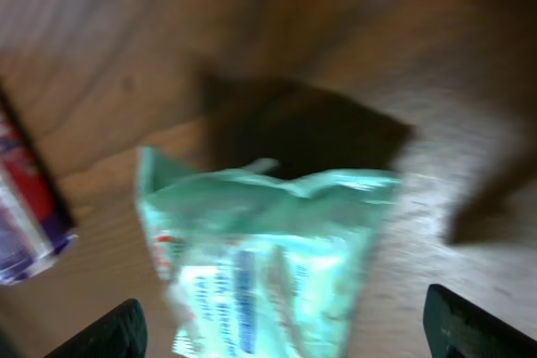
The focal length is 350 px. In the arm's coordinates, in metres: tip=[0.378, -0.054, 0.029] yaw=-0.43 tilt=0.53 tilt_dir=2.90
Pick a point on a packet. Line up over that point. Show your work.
Packet: at (259, 239)
Where the gripper would land: (291, 299)
Offset right in the picture ≈ -0.008 m
Offset up in the picture ≈ 0.020 m
Picture right, in the arm's axes = (cos(yaw), sin(yaw)) = (cos(-0.43), sin(-0.43)) = (0.909, -0.417)
Picture up, in the arm's axes = (-sin(yaw), cos(yaw)) = (0.417, 0.909)
Move = offset right × picture right + offset up × picture up = -0.008 × (0.909, -0.417) + 0.020 × (0.417, 0.909) = (0.001, 0.022) m
Goal = tip + move = (0.378, -0.054) + (0.001, 0.022) = (0.379, -0.032) m
Distance to move = √(0.001² + 0.022²) = 0.022 m
Lined up already (within 0.02 m)? 0.022 ≥ 0.02, so no
